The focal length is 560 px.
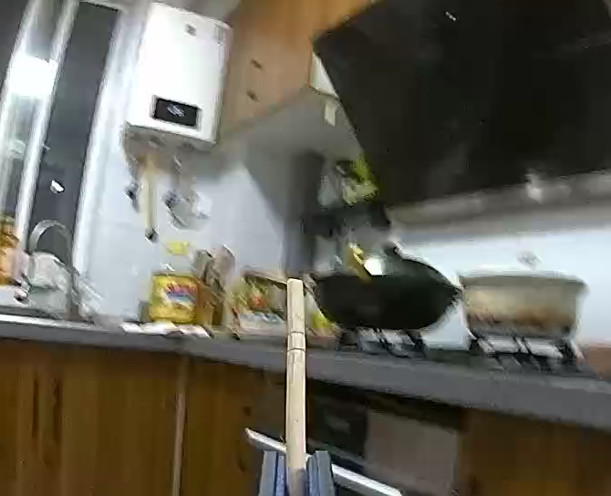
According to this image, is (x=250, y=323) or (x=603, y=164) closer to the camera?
(x=603, y=164)

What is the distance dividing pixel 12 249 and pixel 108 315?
17.72 inches

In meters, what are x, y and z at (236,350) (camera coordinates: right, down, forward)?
(-0.159, 0.235, 1.274)

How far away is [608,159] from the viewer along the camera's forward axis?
107.1 cm

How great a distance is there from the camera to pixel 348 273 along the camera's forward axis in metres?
1.24

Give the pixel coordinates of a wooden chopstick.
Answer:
[296, 431]

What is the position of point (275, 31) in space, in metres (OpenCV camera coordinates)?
(-0.100, -0.776, 1.899)

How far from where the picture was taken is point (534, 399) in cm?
59.6

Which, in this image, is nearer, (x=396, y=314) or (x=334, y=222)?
(x=396, y=314)

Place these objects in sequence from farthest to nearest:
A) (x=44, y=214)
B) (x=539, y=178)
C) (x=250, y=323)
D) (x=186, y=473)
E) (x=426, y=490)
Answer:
(x=44, y=214), (x=250, y=323), (x=186, y=473), (x=539, y=178), (x=426, y=490)

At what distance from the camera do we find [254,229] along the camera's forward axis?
2.14m

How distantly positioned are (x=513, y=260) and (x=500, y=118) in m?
0.37

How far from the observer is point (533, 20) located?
42.05 inches

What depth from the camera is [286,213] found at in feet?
7.22

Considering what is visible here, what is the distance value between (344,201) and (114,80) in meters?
1.19

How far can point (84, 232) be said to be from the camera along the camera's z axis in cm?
207.6

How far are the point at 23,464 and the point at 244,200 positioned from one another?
1.24 metres

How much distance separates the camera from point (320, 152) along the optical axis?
212.3 cm
